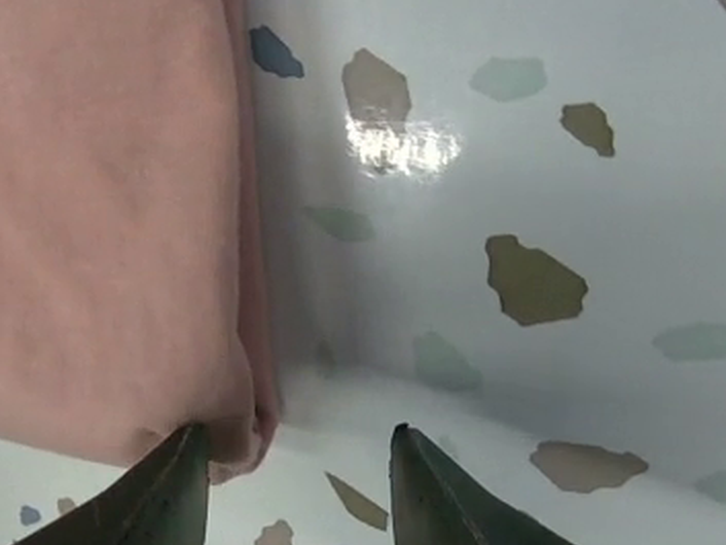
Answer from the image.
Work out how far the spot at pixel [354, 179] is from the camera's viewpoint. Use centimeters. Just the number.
15.1
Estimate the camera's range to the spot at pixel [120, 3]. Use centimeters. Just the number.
13.0
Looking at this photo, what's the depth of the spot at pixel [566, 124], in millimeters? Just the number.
133
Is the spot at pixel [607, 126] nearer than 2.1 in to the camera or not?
No.
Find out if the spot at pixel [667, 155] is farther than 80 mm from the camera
Yes.
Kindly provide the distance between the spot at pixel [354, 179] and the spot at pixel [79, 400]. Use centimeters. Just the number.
7.1
